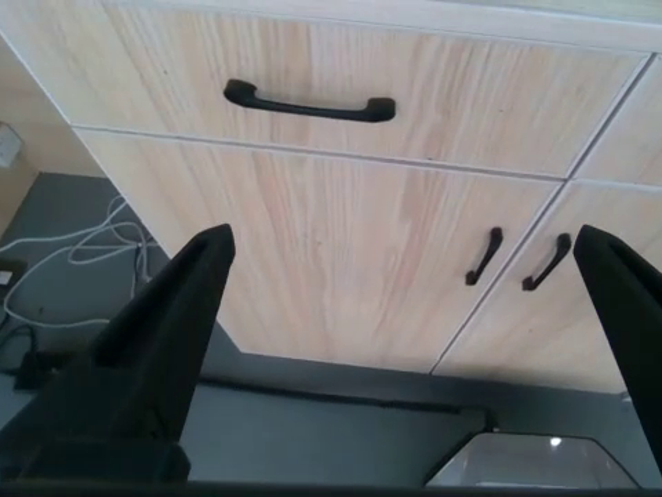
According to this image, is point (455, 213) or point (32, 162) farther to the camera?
point (32, 162)

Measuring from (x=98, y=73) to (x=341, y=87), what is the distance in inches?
7.24

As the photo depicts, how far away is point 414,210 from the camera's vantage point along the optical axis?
46.2 cm

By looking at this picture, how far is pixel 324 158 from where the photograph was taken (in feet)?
1.35

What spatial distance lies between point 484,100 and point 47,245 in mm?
1184

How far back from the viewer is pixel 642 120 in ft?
1.04

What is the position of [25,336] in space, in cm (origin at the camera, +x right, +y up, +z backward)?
(-67.8, -19.7, -109.7)

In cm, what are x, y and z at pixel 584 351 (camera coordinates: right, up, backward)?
(44.5, -18.1, -76.8)

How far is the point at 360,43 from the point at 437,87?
63mm

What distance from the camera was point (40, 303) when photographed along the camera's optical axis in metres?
1.13

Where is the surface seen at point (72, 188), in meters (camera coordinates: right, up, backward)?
(-0.664, 0.155, -1.266)

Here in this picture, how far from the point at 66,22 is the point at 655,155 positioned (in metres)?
0.44

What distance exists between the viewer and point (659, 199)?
1.277 ft

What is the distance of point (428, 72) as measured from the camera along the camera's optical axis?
1.026 ft

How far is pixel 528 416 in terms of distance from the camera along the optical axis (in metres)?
1.01

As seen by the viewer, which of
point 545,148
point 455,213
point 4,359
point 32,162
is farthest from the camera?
point 32,162

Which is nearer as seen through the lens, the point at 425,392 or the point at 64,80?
the point at 64,80

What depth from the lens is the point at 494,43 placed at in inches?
11.19

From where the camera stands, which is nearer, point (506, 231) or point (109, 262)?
point (506, 231)

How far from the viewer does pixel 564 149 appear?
35.6 cm

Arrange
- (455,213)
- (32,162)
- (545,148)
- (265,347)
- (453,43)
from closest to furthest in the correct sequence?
(453,43), (545,148), (455,213), (265,347), (32,162)

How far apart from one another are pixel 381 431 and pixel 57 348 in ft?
2.43

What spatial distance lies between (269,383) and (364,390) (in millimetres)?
216
